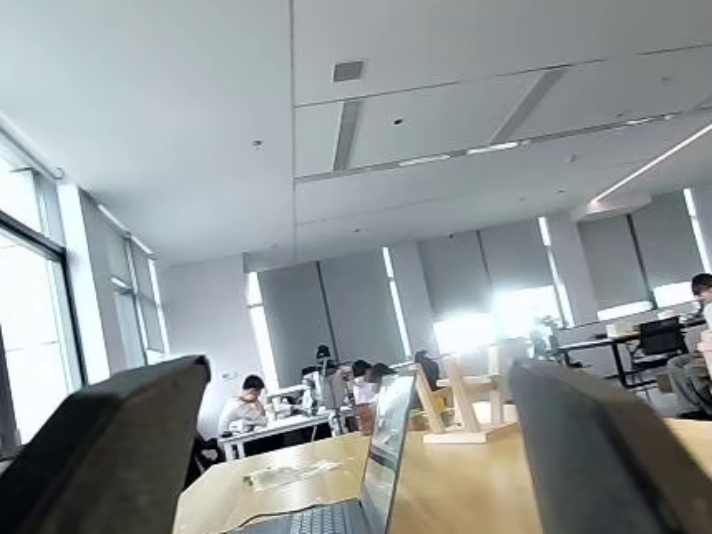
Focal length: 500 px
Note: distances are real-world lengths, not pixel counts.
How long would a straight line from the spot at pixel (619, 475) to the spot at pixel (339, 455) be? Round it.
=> 109 cm.
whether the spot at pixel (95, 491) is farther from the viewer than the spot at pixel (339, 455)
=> Nope.
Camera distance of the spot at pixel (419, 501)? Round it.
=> 67 cm.
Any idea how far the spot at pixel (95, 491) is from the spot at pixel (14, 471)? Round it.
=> 1 cm.
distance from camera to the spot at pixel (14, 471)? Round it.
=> 6 cm.
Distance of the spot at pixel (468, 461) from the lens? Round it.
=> 83 cm.
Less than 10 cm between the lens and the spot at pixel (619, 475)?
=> Yep.
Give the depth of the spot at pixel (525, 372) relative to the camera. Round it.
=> 9 cm.
